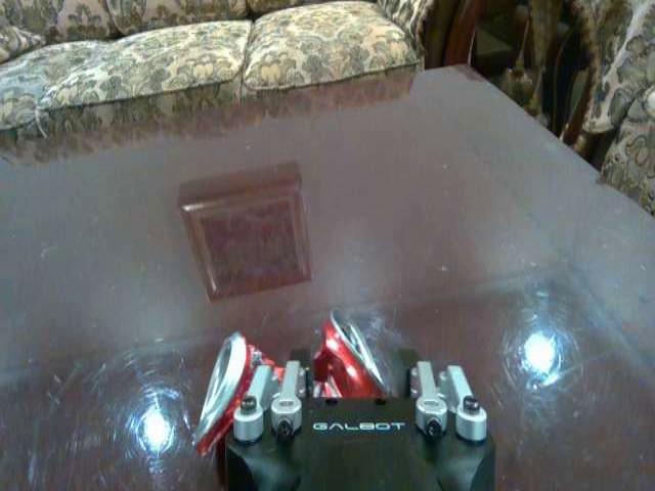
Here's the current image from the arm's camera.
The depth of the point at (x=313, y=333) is 28cm.
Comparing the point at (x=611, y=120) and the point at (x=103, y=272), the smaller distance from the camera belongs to the point at (x=103, y=272).
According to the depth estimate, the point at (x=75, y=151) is 58cm from the camera.
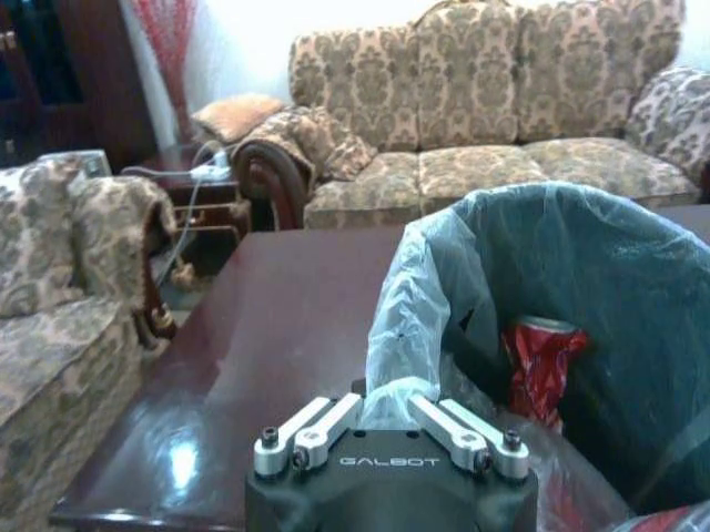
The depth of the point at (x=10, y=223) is 119cm.
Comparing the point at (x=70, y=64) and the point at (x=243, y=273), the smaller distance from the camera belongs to the point at (x=243, y=273).
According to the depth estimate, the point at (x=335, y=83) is 206cm from the camera.
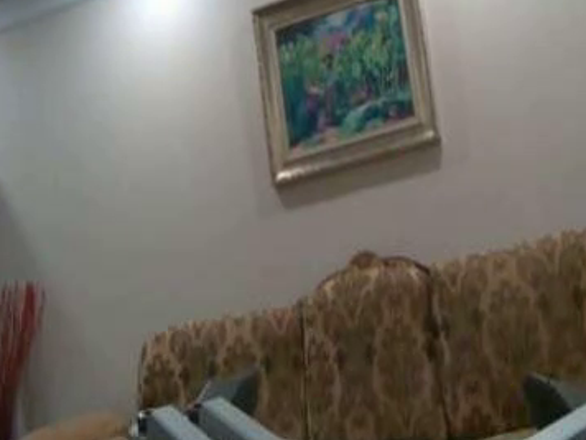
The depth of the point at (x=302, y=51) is 259cm.
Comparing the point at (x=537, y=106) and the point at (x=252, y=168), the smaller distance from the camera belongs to the point at (x=537, y=106).
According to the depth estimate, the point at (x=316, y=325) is 224cm from the camera.
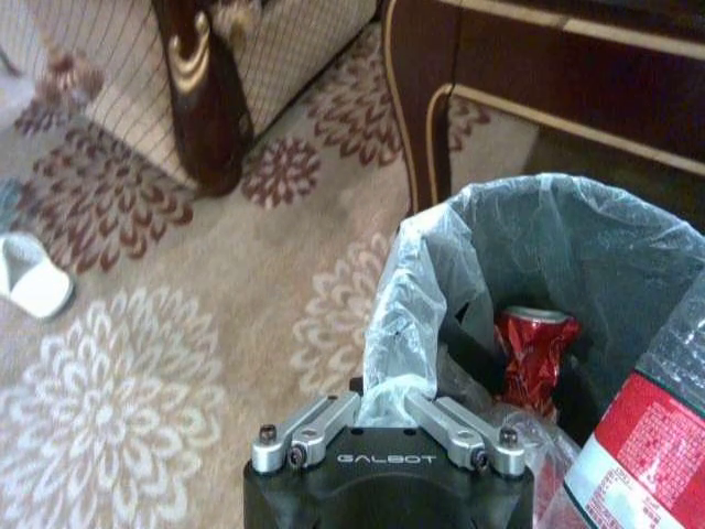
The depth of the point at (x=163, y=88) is 77cm.
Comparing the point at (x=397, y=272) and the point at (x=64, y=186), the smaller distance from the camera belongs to the point at (x=397, y=272).
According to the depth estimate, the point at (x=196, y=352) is 75cm from the camera.
